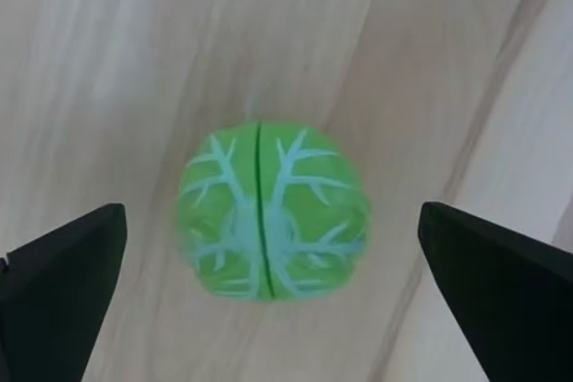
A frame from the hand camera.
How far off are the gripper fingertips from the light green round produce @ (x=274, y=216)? 1.7 centimeters
